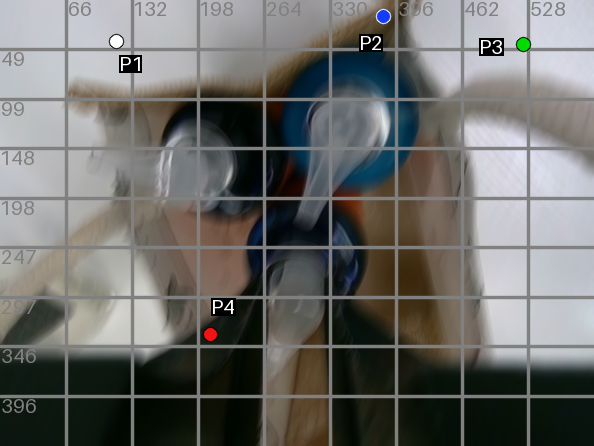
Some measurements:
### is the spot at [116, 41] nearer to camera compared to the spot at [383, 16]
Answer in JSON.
{"value": false}

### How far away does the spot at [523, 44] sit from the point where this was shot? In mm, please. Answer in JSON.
{"value_mm": 260}

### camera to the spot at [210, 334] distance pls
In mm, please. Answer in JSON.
{"value_mm": 89}

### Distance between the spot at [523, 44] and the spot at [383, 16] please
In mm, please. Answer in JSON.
{"value_mm": 182}

